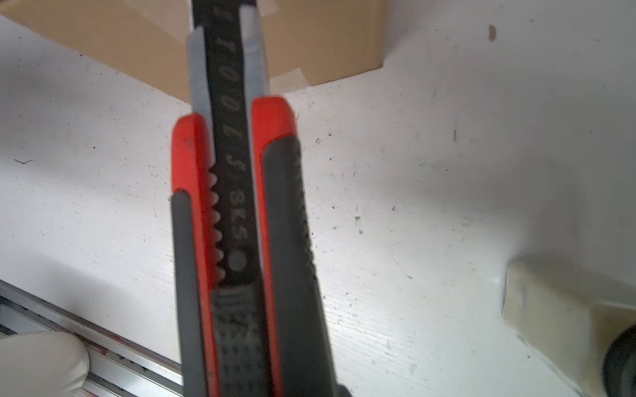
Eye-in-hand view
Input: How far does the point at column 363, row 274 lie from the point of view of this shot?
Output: 9.4in
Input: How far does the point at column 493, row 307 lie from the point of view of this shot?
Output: 9.1in
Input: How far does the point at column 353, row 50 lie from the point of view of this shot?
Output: 7.6in
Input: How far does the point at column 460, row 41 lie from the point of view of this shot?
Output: 9.0in
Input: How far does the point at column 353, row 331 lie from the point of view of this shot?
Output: 9.5in
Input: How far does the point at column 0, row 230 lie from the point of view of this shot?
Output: 11.0in
